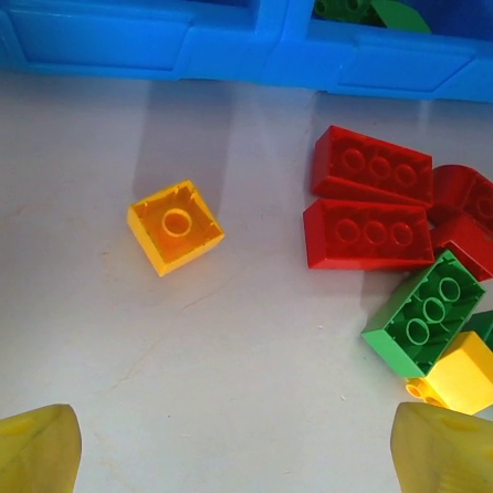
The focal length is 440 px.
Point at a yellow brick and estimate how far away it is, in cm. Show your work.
Position in the image: (469, 378)
Edges: (439, 359), (484, 408)
Span in the image = sqrt((484 - 439)^2 + (408 - 359)^2) = 67 px
Physical span: about 3.2 cm
Depth = focal length * physical span / span in the image = 440 * 3.2 / 67 = 21.0 cm
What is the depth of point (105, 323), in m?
0.19
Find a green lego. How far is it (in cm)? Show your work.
Position in the image: (412, 328)
Edges: (397, 290), (452, 338)
Span in the image = sqrt((452 - 397)^2 + (338 - 290)^2) = 73 px
Physical span: about 3.5 cm
Depth = focal length * physical span / span in the image = 440 * 3.5 / 73 = 21.1 cm
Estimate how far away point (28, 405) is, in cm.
17.5
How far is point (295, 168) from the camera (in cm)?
24.2
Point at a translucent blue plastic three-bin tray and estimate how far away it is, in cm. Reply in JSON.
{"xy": [491, 50], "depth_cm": 22.9}
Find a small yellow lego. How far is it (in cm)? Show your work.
Position in the image: (175, 227)
Edges: (140, 244), (207, 207)
Span in the image = sqrt((207 - 140)^2 + (244 - 207)^2) = 77 px
Physical span: about 3.4 cm
Depth = focal length * physical span / span in the image = 440 * 3.4 / 77 = 19.4 cm
